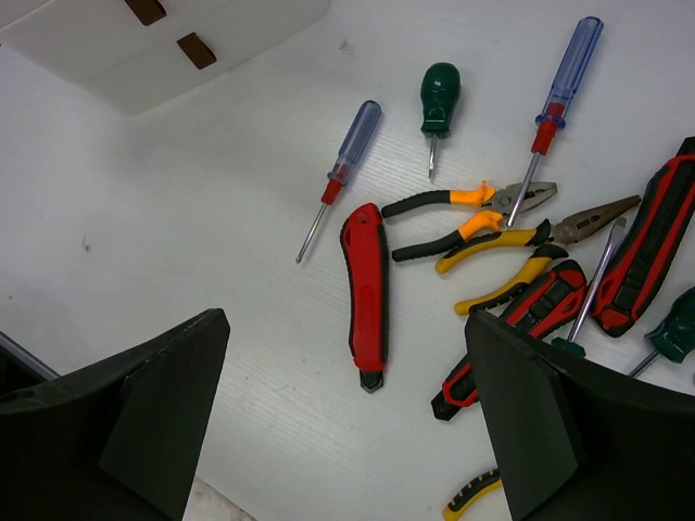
If you reflected this image in a mirror held along its bottom edge, would the reflection show the red handle at (637,268) to the left or right of the red-black cutter at (363,236)?
Right
If a laser pointer's dot moved from the red handle at (637,268) to the green-handled screwdriver at (440,91) on a screen displaying this picture, would it travel right or left?
Left
With image rows numbered from the top starting at zero, is the row number of the red-black cutter at (363,236) smaller than that of the green-handled screwdriver at (440,91)?
No
In a y-up frame laid over the photo, is the y component of the offset vector from the red-black cutter at (363,236) toward the green-handled screwdriver at (440,91) positive or negative?
Positive
